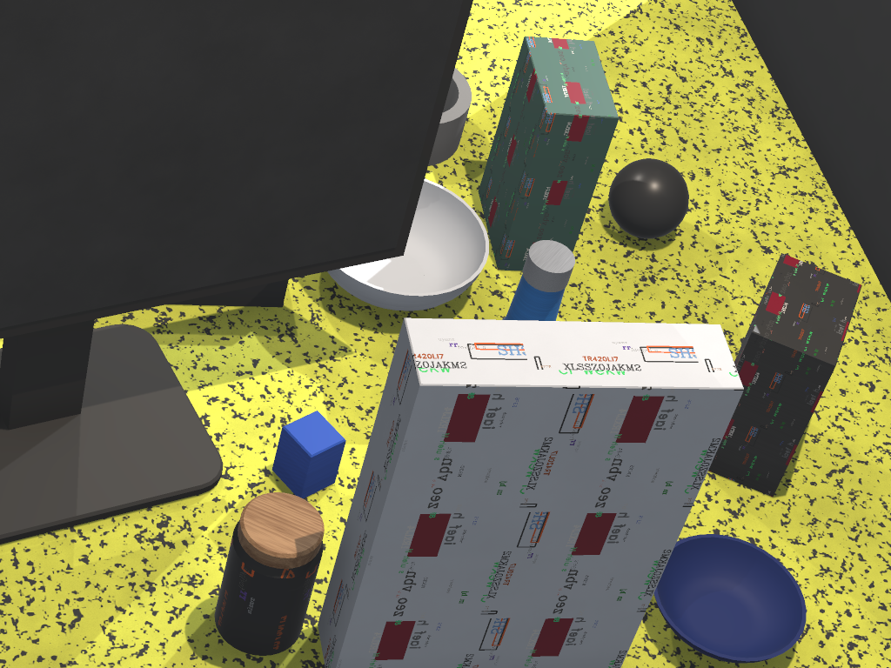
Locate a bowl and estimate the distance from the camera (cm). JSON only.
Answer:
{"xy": [730, 599], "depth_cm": 164.7}

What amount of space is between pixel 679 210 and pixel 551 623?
1.623ft

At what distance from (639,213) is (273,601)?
1.824ft

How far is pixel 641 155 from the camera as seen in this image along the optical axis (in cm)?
200.1

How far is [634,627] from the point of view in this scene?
60.22 inches

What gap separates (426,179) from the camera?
183.9 centimetres

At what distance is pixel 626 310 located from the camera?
1.852m

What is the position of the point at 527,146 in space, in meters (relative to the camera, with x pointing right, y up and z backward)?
(0.065, 0.148, -1.782)

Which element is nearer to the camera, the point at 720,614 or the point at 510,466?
the point at 510,466

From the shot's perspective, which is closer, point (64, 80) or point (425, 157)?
point (64, 80)

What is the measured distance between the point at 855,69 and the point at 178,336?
2.164 feet

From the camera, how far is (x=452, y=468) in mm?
1371

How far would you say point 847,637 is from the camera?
1651mm

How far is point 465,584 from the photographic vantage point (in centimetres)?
145.9

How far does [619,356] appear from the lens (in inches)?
53.67

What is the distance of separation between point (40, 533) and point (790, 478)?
58.3 cm

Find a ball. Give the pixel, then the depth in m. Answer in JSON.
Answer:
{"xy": [648, 198], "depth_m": 1.872}

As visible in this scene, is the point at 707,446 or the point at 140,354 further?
the point at 140,354

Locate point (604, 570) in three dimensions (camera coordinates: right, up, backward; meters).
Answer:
(0.104, -0.154, -1.475)
